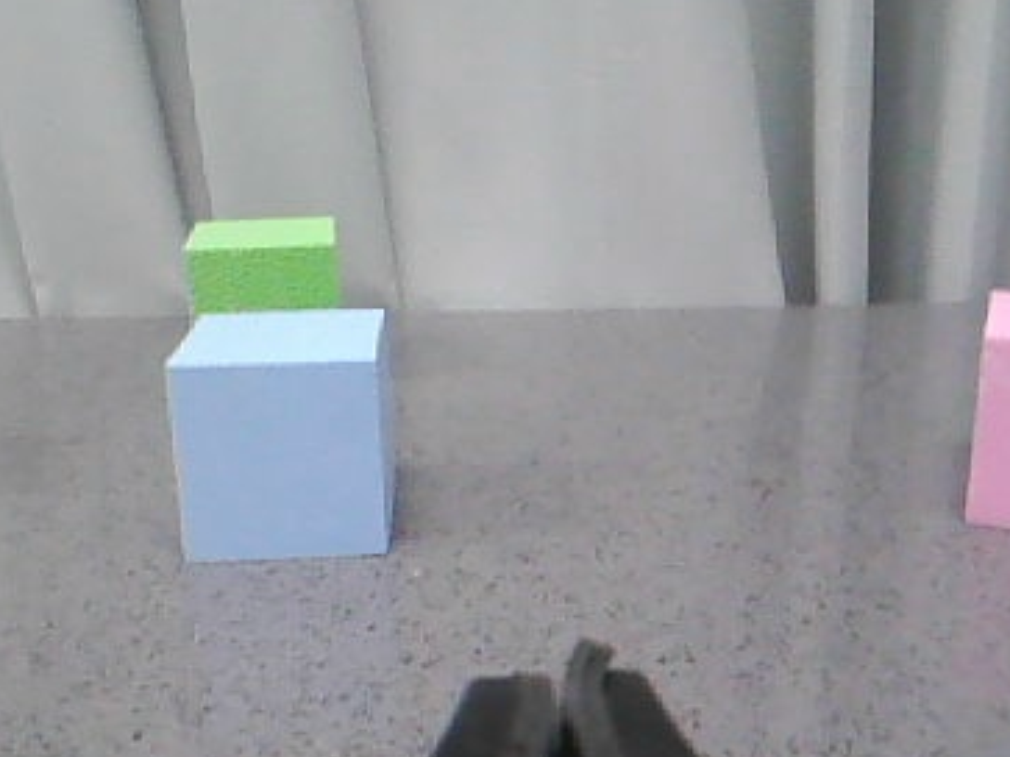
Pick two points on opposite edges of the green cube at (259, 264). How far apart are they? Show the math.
Real span ≈ 5.8 cm
Edge pixels: (190, 267), (338, 261)
Span in the image = √((338 - 190)² + (267 - 261)²) = 148 px
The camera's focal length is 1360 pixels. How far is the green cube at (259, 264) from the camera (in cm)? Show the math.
Depth = focal length · real span / span in the image = 1360 · 5.8 / 148 = 53.3 cm
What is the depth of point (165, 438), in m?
0.518
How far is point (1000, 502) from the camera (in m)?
0.418
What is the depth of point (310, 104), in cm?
66.2
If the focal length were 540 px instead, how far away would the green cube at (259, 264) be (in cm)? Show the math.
Depth = focal length · real span / span in the image = 540 · 5.8 / 148 = 21.2 cm
